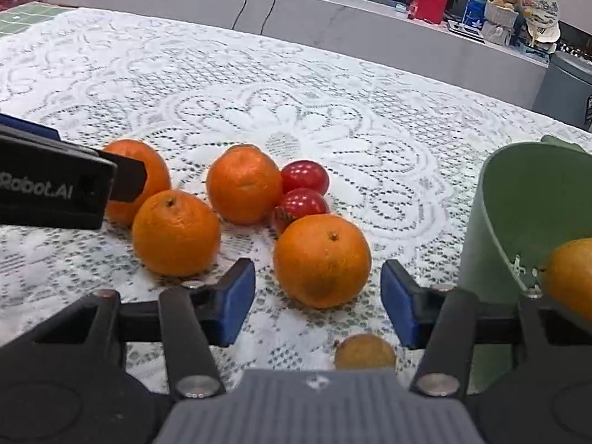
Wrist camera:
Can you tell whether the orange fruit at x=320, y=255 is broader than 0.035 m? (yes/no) yes
